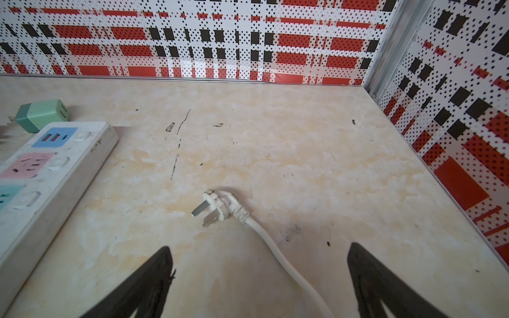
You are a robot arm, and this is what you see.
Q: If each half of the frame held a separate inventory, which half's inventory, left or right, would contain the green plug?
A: Left
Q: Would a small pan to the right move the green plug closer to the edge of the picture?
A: Yes
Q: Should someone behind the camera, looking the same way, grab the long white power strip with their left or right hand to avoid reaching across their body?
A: Left
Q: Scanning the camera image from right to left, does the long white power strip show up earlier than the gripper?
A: No
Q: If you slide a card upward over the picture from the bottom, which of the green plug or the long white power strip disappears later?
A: The green plug
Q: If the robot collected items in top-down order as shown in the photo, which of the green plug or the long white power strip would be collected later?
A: The long white power strip
